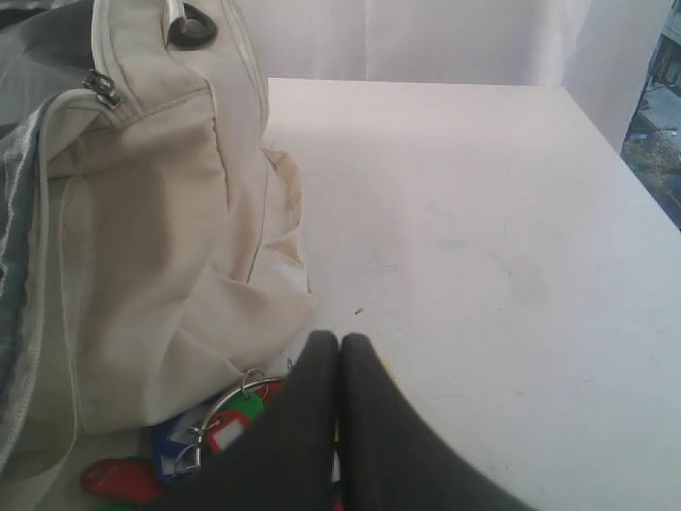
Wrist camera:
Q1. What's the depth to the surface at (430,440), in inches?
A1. 3.0 inches

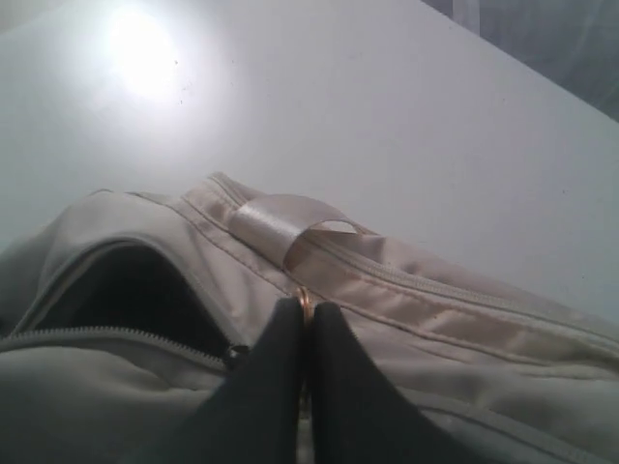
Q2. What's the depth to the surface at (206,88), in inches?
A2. 23.0 inches

